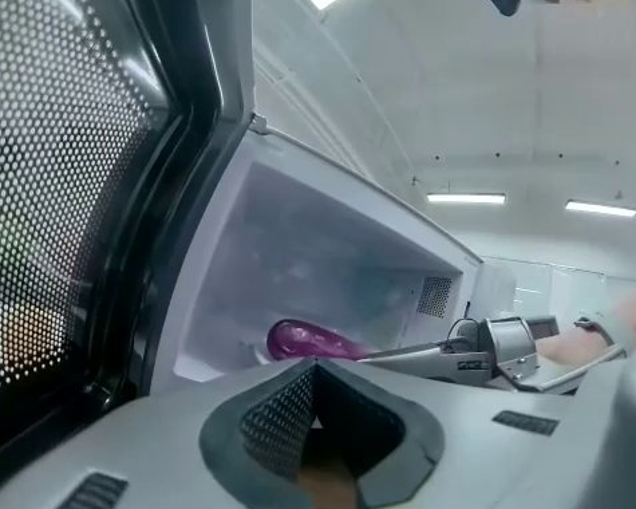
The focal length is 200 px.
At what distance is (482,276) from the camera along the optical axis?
0.786 feet

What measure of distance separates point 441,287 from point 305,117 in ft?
8.47

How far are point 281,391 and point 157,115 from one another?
0.13 metres

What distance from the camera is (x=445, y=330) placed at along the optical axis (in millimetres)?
227

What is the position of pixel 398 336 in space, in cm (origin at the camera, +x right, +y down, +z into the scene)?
(12.5, 12.9, 29.0)

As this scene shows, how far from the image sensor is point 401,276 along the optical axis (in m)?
0.33

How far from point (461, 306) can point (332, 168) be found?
23.6 cm

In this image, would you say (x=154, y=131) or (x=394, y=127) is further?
(x=394, y=127)

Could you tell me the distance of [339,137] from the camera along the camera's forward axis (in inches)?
95.45

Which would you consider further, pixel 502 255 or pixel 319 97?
pixel 502 255

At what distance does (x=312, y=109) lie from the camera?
81.79 inches

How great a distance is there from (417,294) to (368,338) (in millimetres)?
125

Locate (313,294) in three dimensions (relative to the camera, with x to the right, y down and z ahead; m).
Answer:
(-0.009, 0.088, 0.444)

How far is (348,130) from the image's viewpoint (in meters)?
2.59

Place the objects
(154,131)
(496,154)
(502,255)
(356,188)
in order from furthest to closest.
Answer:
1. (502,255)
2. (496,154)
3. (356,188)
4. (154,131)

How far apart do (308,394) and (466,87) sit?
11.102 ft

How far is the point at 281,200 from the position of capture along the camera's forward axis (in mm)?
198

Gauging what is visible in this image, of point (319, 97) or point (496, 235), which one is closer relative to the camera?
point (319, 97)

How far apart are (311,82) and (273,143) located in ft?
8.73

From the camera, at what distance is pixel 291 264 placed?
0.42 metres

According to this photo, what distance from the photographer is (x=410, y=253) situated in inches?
8.98

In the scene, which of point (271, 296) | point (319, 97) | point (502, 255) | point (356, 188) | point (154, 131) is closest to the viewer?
point (154, 131)

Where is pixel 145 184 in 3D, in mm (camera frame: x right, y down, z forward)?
(-78, -32, 72)
